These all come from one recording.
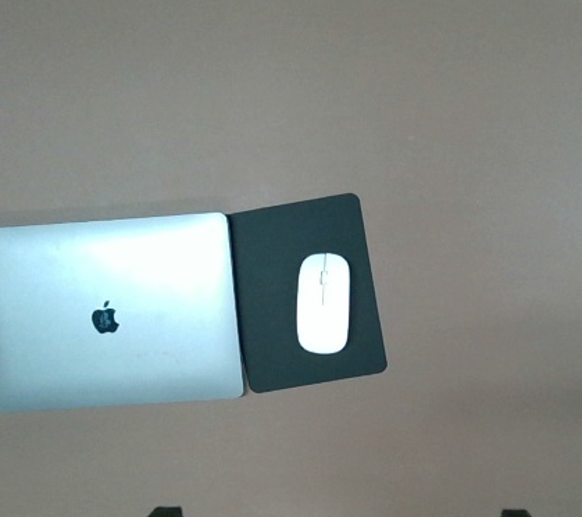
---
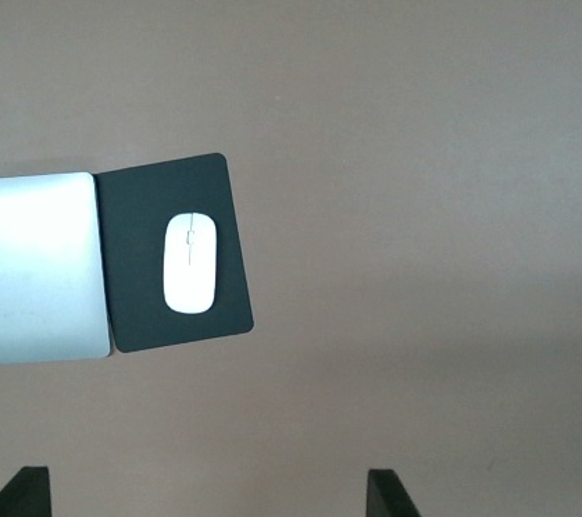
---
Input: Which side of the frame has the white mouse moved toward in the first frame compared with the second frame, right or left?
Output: Right.
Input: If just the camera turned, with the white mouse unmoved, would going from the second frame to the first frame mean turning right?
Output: No.
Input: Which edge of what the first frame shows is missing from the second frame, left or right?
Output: Left.
